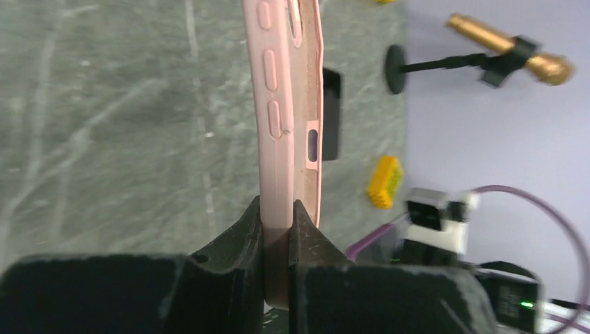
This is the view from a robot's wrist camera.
the point at x=373, y=277 depth value:
3.3 cm
more distant of the point at x=399, y=79 / the point at x=96, y=239:
The point at x=399, y=79
distance the point at x=322, y=224 to the point at x=399, y=79:
39.2 cm
which farther the point at x=251, y=129 vs the point at x=322, y=224:
The point at x=322, y=224
the point at x=568, y=215 camera depth:
62.3 cm
depth reading for the point at x=421, y=249:
31.7 cm
